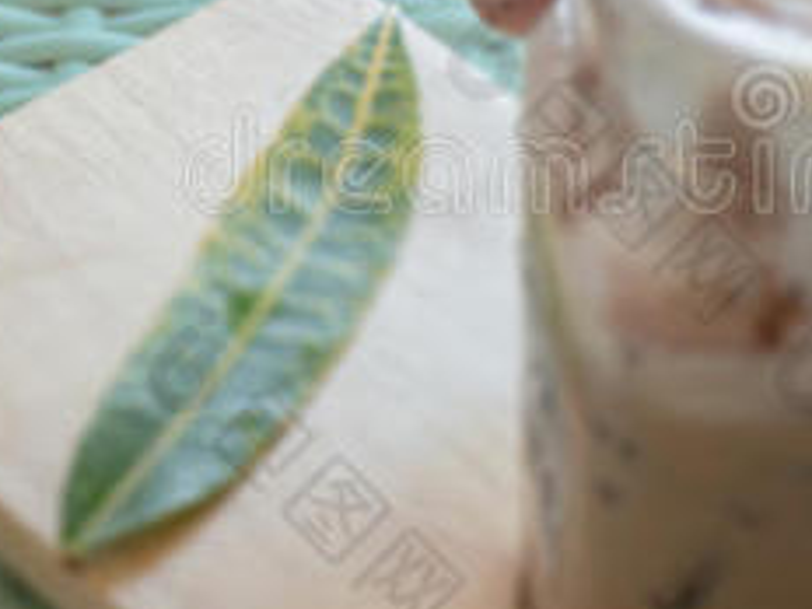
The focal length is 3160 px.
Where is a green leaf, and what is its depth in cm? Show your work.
Location: (260, 302)
Endpoints: (92, 547), (407, 50)
Size in pixels = √((407 - 92)² + (547 - 50)²) = 588 px
True size ≈ 9.0 cm
Depth = focal length · true size / size in pixels = 3160 · 9.0 / 588 = 48.4 cm
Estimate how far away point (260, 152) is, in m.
0.505
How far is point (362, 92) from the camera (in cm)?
51.4
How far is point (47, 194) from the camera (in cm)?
50.0
